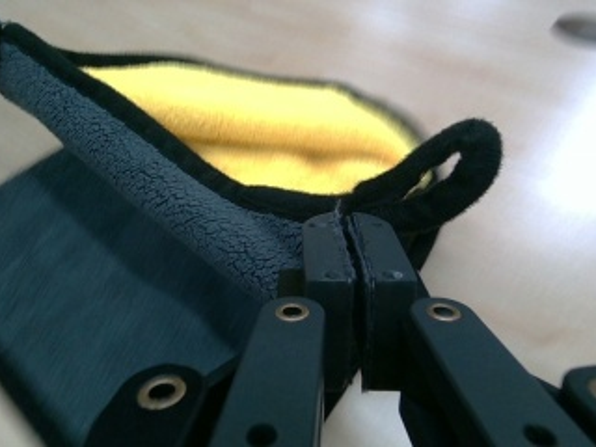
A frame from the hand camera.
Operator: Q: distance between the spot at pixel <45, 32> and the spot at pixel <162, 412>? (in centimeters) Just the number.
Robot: 38.9
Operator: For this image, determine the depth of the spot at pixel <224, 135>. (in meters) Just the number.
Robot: 0.191
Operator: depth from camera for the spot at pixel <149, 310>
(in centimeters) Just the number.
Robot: 16.7
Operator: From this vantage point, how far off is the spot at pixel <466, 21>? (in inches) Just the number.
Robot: 12.4
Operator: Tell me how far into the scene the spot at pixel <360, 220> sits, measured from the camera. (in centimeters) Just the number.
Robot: 9.1
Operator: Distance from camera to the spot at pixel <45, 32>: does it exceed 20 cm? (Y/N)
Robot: Y
